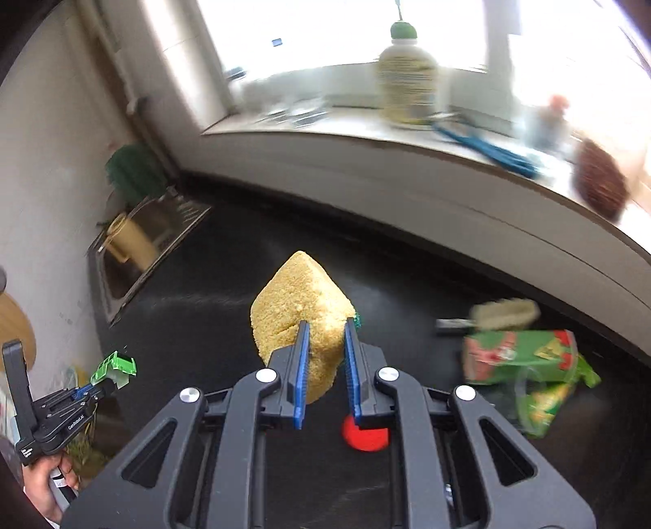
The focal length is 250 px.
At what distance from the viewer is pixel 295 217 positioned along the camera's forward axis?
1.594 feet

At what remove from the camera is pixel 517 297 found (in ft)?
0.85

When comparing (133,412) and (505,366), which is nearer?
(505,366)

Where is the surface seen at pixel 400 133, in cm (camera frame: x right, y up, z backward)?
(8.2, 15.1, -24.1)

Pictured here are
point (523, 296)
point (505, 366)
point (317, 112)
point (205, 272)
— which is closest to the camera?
point (505, 366)

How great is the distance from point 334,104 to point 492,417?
396 millimetres

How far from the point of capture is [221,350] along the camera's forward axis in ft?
1.16

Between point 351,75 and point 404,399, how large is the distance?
0.36m

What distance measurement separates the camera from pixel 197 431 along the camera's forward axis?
0.177 ft

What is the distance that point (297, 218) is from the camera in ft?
1.58

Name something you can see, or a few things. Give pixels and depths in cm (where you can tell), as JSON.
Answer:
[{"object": "bottle", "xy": [407, 81], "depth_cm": 18.8}, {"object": "clear plastic cup", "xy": [526, 397]}, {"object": "blue brush", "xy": [484, 147], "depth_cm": 18.7}, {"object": "yellow sponge", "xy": [299, 301], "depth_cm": 13.5}]

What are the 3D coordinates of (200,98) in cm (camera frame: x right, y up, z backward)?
(-28.9, 39.1, -42.1)

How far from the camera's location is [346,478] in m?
0.21

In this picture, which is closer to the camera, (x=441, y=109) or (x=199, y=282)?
(x=441, y=109)

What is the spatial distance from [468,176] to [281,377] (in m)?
0.25

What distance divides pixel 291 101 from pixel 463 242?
0.33 metres

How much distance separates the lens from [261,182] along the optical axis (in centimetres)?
49.3

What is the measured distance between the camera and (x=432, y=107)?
19.9 centimetres
